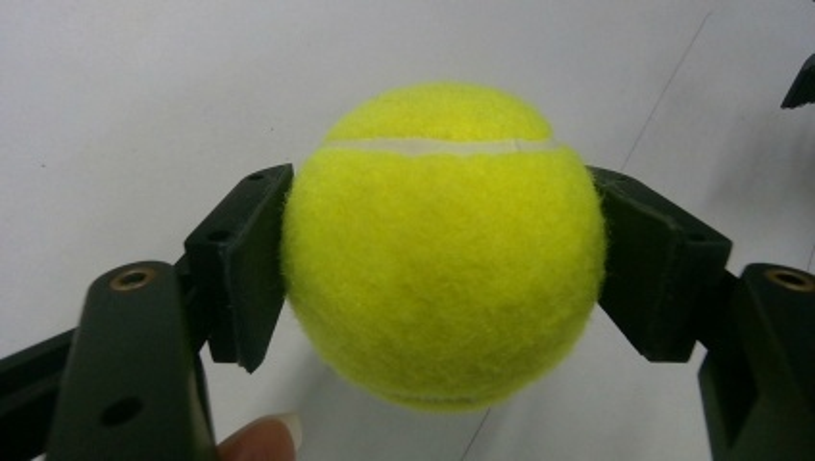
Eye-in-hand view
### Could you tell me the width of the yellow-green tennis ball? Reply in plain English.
That'd be about 6.7 centimeters.

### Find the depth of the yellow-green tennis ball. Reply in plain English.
Looks like 7.3 centimeters.

